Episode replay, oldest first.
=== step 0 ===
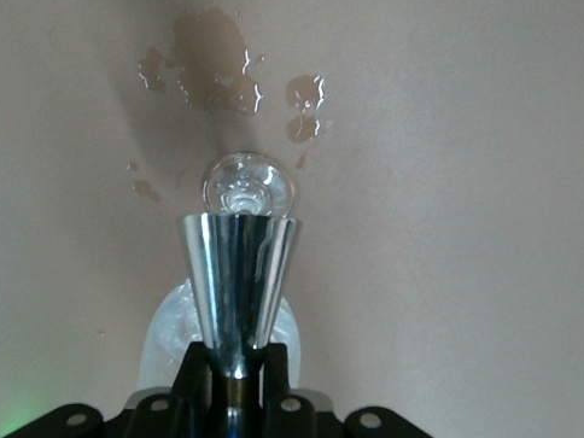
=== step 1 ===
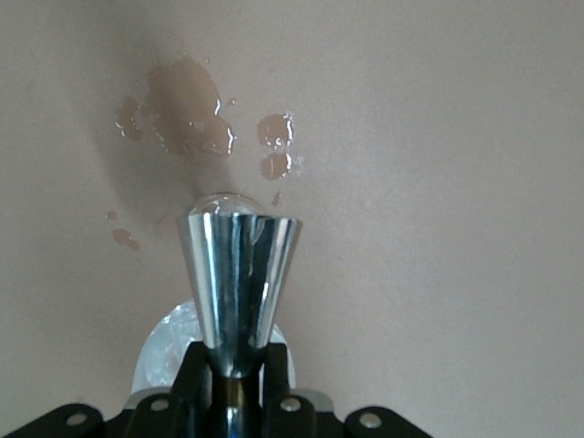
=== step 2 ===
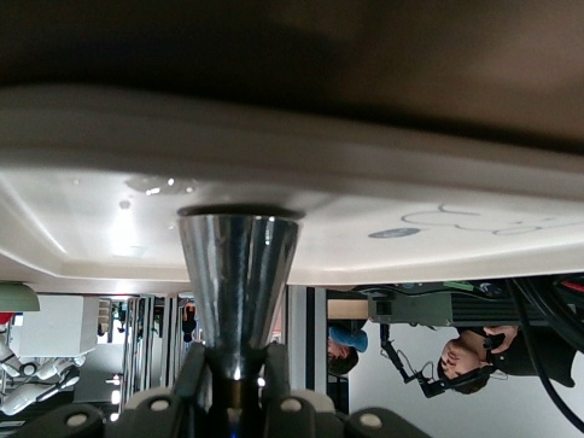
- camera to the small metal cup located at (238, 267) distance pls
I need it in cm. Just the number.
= 13.4
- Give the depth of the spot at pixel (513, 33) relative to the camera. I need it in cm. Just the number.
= 6.0
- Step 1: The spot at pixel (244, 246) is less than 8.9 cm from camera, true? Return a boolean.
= false
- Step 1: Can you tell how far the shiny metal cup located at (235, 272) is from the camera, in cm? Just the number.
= 13.6
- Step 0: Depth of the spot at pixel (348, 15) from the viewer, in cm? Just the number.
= 27.1
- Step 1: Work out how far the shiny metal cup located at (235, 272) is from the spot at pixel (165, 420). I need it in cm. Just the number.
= 4.4
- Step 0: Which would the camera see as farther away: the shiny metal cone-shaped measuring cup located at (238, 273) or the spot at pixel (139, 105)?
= spot at pixel (139, 105)
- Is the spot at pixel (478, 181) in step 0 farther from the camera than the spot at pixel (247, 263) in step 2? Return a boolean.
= true
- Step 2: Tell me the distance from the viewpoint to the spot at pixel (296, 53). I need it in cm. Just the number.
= 6.4
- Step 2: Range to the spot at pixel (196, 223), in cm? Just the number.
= 13.5
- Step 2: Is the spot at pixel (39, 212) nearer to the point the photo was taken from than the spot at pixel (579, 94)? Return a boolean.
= false
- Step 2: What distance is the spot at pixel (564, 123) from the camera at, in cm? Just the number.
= 8.6
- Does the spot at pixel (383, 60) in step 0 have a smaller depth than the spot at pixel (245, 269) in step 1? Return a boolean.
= false
